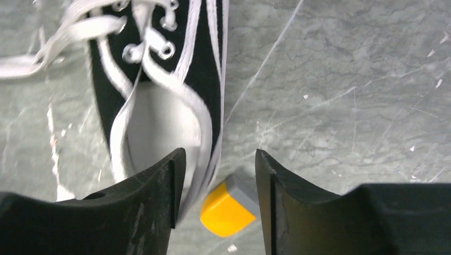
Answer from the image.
depth reading for the sneaker seen at x=157, y=39 (cm): 11.3
the sneaker seen at x=157, y=39 sideways correction (cm): left: 3.0
